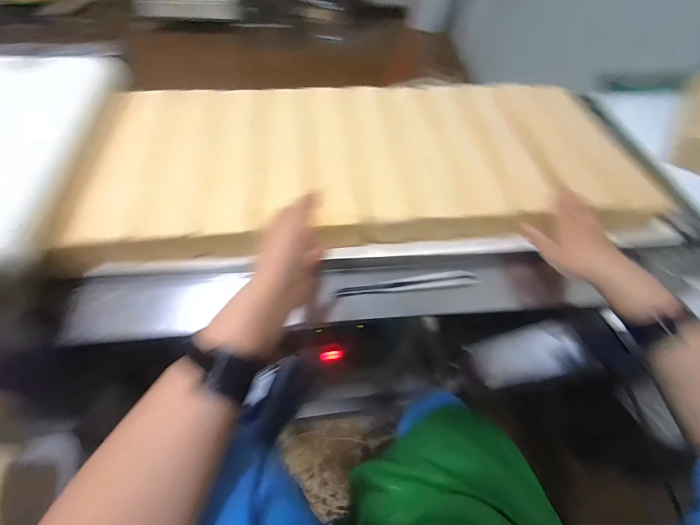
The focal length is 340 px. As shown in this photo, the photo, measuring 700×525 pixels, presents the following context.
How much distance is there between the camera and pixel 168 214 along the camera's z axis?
0.46 metres

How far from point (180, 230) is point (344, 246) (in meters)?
0.23

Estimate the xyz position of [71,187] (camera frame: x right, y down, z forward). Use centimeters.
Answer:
(-39.4, -10.7, 47.4)

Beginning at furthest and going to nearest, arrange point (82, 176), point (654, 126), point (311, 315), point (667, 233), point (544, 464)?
point (544, 464) > point (654, 126) > point (667, 233) > point (82, 176) > point (311, 315)

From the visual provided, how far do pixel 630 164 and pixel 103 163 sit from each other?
0.83 m

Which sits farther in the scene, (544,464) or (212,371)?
(544,464)

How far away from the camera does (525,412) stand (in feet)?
3.58

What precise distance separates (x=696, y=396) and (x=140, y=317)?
2.056ft

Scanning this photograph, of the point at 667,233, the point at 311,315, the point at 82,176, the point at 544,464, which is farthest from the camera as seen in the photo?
the point at 544,464

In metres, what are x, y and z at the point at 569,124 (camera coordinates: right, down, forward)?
(0.389, -0.245, 0.593)

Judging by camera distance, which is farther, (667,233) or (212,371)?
(667,233)

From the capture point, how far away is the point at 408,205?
50.2 cm

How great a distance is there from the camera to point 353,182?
0.53 m

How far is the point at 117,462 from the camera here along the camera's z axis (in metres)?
0.22

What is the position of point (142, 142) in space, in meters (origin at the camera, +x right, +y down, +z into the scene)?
(-0.347, -0.201, 0.559)

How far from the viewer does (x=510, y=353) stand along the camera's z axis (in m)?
0.57

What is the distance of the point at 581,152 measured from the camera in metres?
0.57

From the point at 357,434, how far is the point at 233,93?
40.67 inches

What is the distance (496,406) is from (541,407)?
0.444 ft

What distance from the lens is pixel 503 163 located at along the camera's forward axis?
55.5 centimetres

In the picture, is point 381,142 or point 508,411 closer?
point 381,142

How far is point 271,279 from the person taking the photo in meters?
0.30

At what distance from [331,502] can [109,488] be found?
3.271ft
